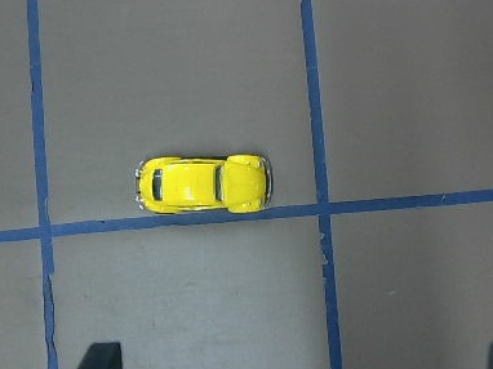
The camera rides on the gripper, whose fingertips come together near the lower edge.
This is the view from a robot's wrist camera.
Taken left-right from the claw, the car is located 7.8 centimetres left.
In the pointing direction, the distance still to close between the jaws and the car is 31.6 centimetres.
